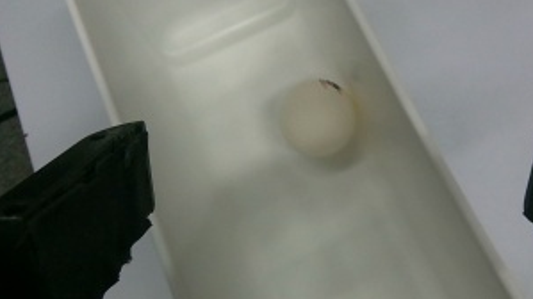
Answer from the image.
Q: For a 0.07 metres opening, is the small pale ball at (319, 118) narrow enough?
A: Yes.
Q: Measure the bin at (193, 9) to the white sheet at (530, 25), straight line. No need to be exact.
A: 0.20 metres.
